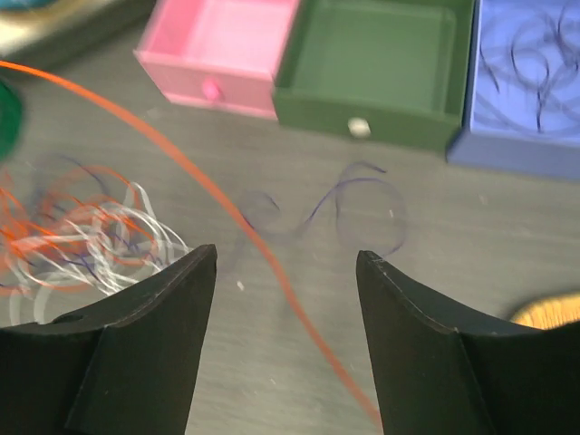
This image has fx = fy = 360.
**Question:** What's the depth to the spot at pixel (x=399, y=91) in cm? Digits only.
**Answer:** 40.9

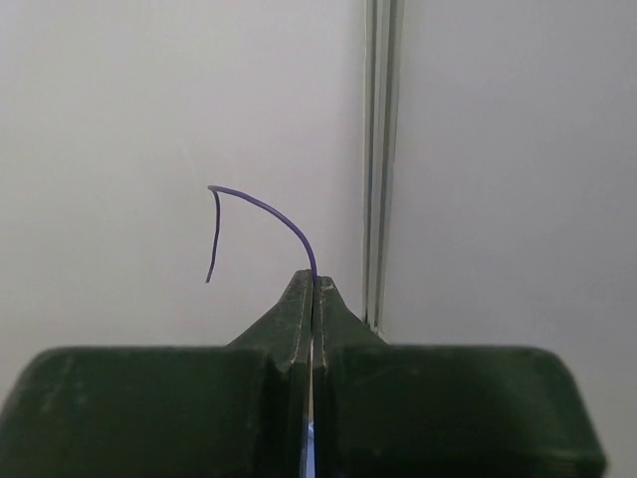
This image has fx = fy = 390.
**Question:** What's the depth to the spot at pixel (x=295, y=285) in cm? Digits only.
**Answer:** 12.8

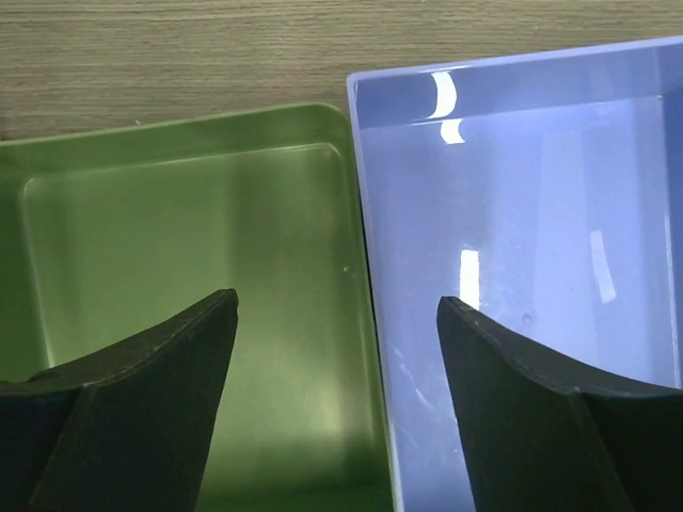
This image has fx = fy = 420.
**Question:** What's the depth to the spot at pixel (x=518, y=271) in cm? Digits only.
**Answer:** 21.8

